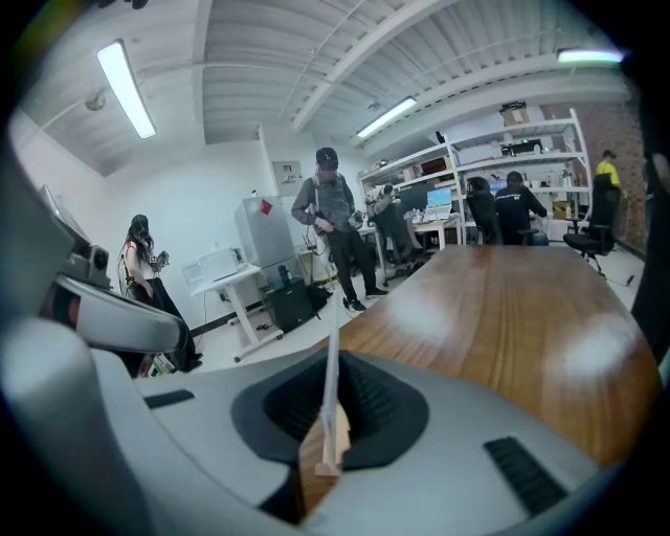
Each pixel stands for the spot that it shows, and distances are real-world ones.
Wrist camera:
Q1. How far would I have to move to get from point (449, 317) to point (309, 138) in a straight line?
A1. Straight line: 321 centimeters.

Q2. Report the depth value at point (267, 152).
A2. The depth is 200 centimeters.

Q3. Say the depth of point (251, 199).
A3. Around 163 centimeters.

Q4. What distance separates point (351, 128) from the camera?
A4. Around 268 centimeters.

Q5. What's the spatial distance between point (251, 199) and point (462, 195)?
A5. Looks like 285 centimeters.

